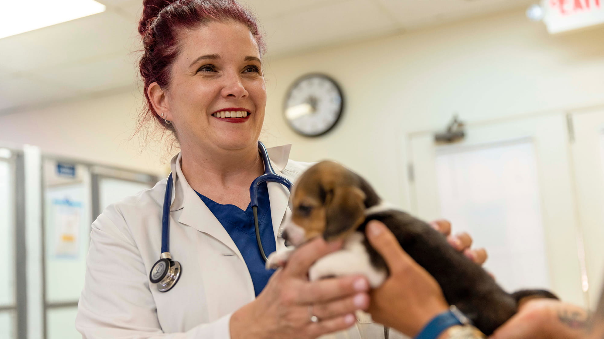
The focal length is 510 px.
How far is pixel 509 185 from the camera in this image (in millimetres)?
3907

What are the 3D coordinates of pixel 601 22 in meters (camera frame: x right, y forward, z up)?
(2.15, 3.64, 1.06)

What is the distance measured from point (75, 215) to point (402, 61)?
2998 mm

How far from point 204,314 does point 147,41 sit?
0.84 meters

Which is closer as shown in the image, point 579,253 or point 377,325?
point 377,325

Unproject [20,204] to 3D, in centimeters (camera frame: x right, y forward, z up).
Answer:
(-193, 348, -24)

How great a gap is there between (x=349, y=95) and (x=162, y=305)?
366 cm

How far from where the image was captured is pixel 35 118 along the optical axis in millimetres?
6268

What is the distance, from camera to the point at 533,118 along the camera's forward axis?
13.0 ft

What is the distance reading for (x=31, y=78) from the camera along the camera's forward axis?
5.20 metres

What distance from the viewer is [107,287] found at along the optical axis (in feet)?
4.13

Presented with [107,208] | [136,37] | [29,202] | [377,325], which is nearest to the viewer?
[377,325]

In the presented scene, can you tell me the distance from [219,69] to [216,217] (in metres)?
0.42

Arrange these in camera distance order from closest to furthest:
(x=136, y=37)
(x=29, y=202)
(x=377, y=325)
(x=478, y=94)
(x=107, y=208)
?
(x=377, y=325) → (x=107, y=208) → (x=136, y=37) → (x=29, y=202) → (x=478, y=94)

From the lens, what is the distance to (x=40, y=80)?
5.28m

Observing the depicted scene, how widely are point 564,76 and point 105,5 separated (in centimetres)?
350

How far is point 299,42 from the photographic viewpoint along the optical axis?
4613 millimetres

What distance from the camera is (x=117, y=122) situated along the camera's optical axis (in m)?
5.79

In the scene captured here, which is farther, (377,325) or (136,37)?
(136,37)

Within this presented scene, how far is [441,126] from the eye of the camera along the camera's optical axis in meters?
4.27

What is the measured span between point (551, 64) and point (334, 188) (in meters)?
3.70

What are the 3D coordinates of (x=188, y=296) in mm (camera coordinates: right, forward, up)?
(-280, 1248, -313)

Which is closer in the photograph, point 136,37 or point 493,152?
point 136,37
